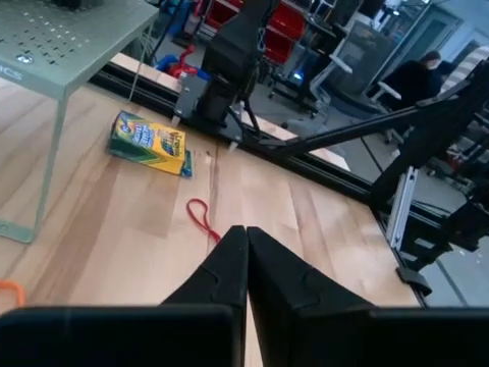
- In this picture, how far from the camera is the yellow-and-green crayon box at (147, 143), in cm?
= 43.3
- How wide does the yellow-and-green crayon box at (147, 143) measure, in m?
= 0.101
